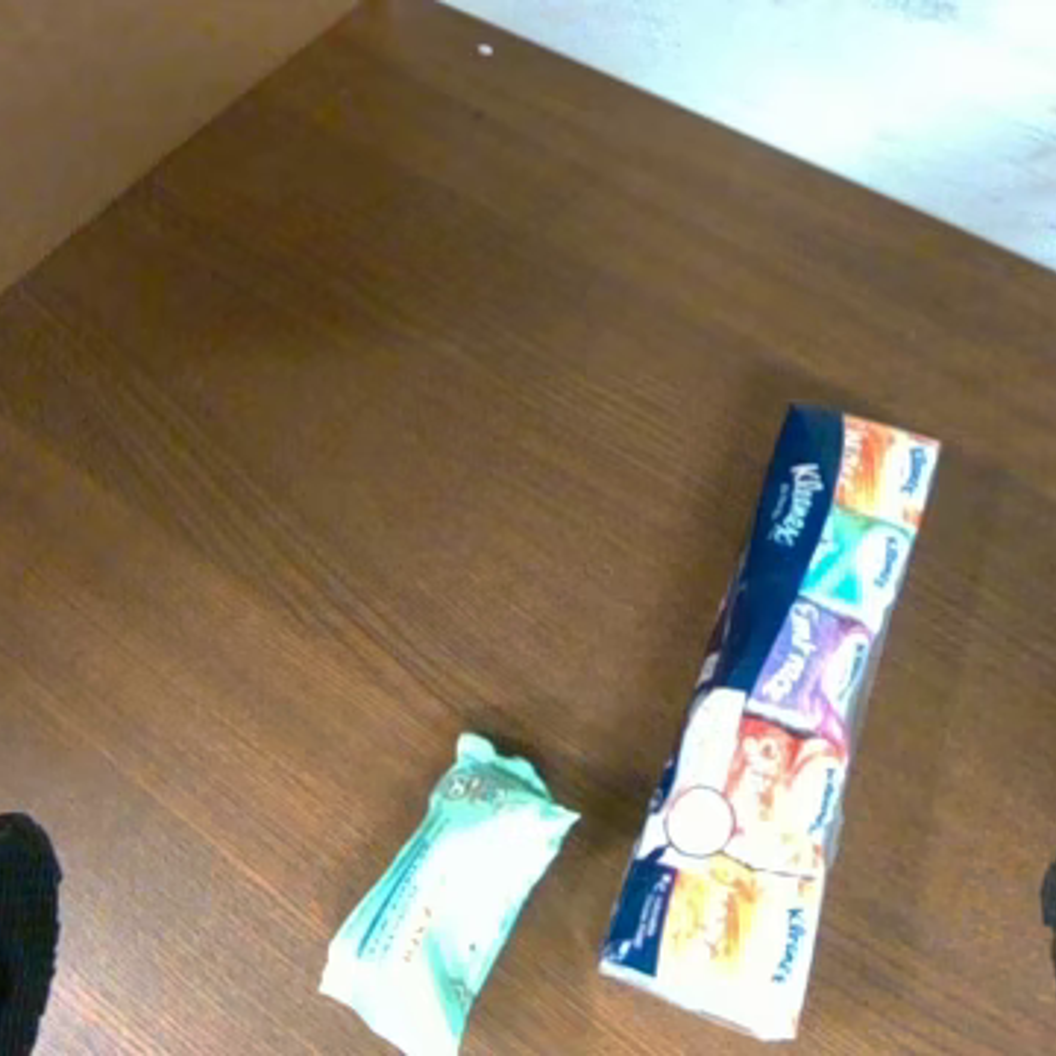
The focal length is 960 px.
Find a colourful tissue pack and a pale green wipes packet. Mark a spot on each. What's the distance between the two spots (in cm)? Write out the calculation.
Colourful tissue pack: at (778, 720), depth ≈ 38.1 cm
Pale green wipes packet: at (447, 937), depth ≈ 37.6 cm
Offset in the image plane ≈ 15.7 cm
Depth offset = 38.1 - 37.6 = 0.5 cm
Straight-line distance = sqrt(offset in the image plane^2 + depth offset^2) = sqrt(15.7^2 + 0.5^2) = 15.7 cm
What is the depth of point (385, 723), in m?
0.45
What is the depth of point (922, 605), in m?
0.47
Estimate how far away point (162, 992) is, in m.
0.39
